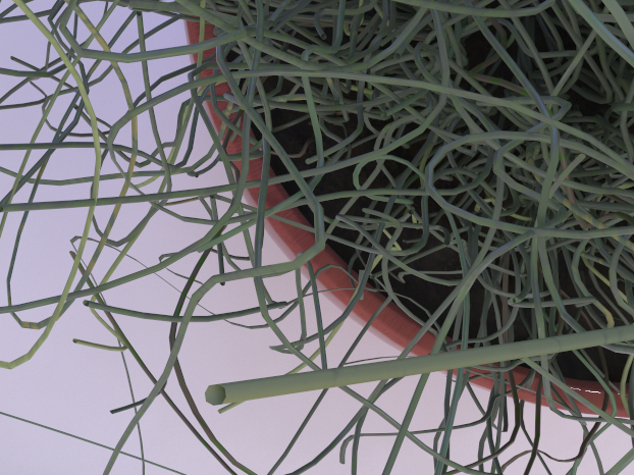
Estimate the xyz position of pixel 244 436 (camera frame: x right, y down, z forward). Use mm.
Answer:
(-27, 73, 327)

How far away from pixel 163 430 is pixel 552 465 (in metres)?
0.14

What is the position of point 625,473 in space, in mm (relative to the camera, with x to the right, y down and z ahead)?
(113, 87, 338)

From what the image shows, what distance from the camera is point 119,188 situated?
0.33 meters

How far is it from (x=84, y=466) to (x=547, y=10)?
22cm

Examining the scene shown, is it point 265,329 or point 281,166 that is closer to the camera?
point 281,166

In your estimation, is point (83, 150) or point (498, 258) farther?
point (83, 150)

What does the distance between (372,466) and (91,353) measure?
111 millimetres

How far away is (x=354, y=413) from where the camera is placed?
331 millimetres

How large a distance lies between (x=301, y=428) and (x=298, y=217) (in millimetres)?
52

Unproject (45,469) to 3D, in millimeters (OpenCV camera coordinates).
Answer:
(-99, 85, 320)

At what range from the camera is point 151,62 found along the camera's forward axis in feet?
1.09

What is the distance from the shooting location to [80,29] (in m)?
0.33

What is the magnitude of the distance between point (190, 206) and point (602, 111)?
154 millimetres

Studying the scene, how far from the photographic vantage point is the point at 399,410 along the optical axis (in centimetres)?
33

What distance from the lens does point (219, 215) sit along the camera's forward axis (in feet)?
1.09

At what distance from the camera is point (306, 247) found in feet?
0.74

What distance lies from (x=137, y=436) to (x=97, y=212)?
84 millimetres

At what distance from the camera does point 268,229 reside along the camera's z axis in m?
0.23

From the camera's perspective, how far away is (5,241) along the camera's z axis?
1.06 feet

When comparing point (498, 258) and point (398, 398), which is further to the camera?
point (398, 398)
